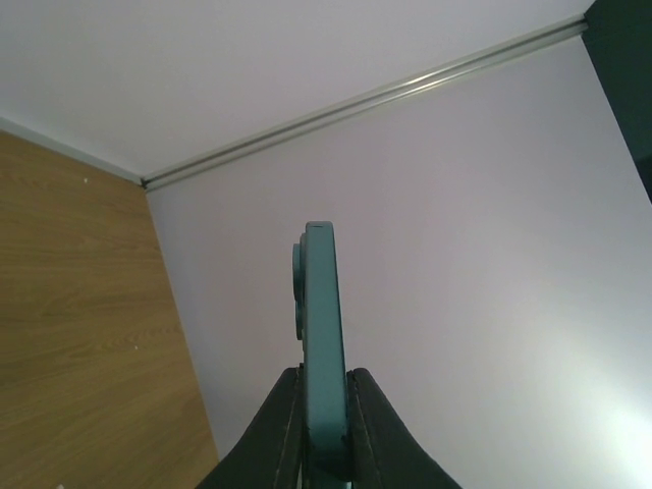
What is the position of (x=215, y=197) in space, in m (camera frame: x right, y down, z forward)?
(-0.233, -0.110, 0.852)

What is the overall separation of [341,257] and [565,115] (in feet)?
1.70

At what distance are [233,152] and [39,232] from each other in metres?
0.42

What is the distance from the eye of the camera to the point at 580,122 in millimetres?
769

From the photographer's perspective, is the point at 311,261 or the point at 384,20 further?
the point at 384,20

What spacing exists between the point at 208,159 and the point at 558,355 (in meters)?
0.79

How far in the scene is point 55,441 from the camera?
433 millimetres

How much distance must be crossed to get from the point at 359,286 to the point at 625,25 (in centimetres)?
85.9

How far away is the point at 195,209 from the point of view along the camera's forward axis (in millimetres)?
855

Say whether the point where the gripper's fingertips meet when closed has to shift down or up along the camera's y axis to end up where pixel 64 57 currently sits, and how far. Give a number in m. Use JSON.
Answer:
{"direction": "up", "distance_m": 0.258}

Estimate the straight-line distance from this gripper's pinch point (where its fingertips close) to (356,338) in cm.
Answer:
71.7

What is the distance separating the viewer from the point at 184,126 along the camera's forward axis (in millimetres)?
706

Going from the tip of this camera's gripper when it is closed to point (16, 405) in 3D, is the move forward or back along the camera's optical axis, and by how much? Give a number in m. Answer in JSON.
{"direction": "forward", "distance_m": 0.309}

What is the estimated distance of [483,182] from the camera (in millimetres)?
786

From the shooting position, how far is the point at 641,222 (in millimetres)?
740

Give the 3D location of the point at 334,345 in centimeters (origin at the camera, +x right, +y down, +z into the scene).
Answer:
(0.2, 2.0, 8.1)

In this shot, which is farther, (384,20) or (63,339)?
(384,20)

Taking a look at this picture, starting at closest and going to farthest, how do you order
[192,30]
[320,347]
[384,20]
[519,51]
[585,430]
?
[320,347]
[192,30]
[384,20]
[585,430]
[519,51]

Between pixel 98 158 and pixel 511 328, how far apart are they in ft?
2.68

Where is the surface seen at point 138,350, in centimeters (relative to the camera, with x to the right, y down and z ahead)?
(-29.3, 16.1, 62.4)

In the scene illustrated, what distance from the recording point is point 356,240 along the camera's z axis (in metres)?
0.81

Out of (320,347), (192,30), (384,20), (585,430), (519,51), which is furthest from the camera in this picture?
(519,51)

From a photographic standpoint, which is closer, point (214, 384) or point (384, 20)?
point (384, 20)

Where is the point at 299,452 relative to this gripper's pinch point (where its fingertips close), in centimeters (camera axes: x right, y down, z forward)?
(-0.5, 0.2, -2.5)

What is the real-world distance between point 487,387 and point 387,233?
0.35 meters

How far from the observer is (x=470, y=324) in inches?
30.22

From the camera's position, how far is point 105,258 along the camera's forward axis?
2.034 ft
